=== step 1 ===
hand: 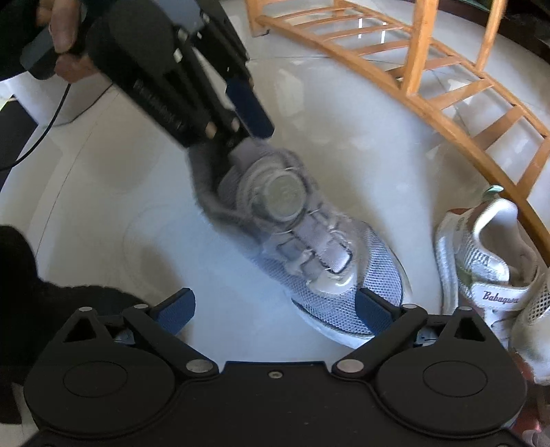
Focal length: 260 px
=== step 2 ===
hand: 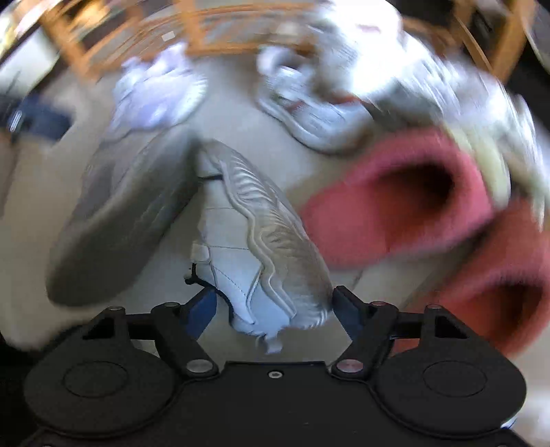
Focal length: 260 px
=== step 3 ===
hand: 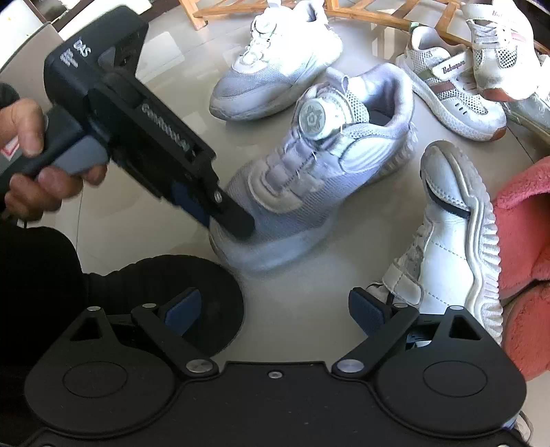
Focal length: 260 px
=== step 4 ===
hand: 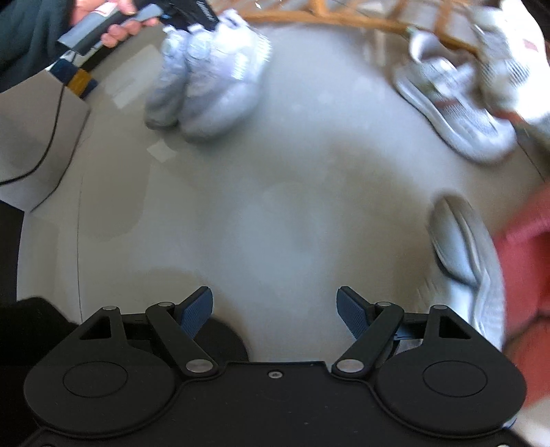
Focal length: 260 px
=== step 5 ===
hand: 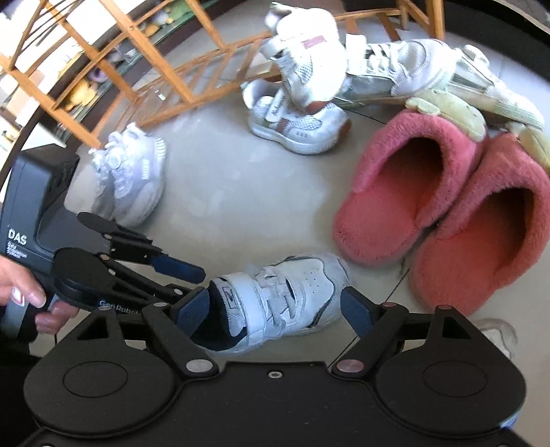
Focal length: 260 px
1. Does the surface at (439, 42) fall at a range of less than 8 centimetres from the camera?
No.
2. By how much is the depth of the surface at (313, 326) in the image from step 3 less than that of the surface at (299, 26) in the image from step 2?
17.5 centimetres.
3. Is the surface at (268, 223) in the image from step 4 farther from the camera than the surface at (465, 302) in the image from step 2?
Yes.
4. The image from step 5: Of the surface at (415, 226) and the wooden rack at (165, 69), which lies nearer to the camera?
The surface at (415, 226).
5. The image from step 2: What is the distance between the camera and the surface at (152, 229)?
20.0 centimetres.
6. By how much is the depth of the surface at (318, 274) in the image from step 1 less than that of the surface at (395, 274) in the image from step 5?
7.3 centimetres.
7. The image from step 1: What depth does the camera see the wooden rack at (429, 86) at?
28.7 centimetres.
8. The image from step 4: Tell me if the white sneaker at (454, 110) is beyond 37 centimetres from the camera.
No.
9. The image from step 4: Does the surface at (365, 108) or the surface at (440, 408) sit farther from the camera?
The surface at (365, 108).
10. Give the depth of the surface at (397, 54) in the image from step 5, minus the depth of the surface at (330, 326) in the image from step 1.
5.9 centimetres.
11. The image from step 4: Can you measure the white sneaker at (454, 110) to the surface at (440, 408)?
24.1 centimetres.
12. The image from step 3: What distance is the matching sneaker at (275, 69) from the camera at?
22.6 centimetres.
